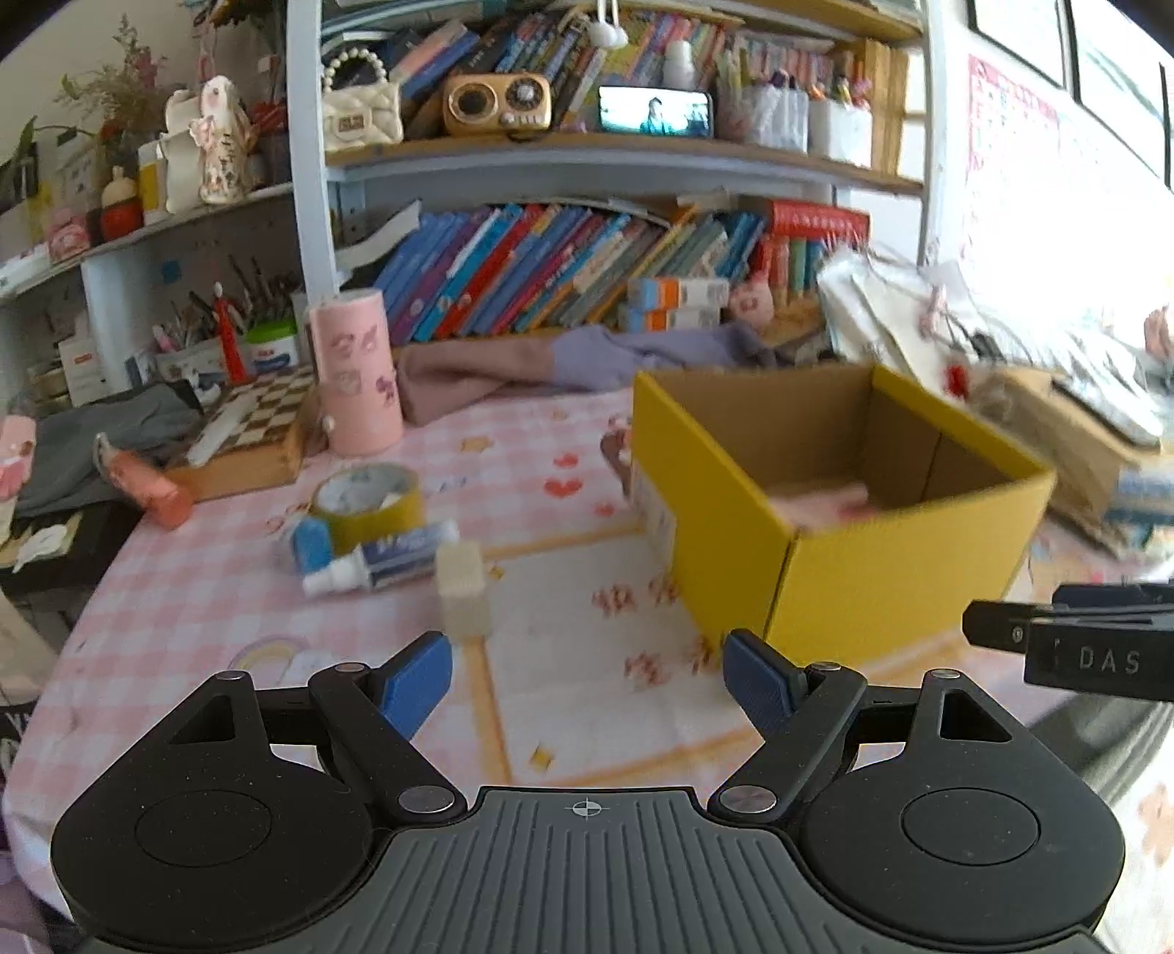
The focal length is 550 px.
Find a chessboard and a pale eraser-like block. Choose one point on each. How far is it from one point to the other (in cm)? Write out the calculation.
Chessboard: at (263, 452), depth ≈ 46.6 cm
Pale eraser-like block: at (462, 584), depth ≈ 31.2 cm
Gap in the image plane ≈ 26.4 cm
Depth gap = 46.6 − 31.2 = 15.4 cm
Total distance = √(gap in the image plane² + depth gap²) = √(26.4² + 15.4²) = 30.6 cm
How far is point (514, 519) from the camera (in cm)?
44.1
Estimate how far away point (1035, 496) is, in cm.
27.4
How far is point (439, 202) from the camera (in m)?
0.774
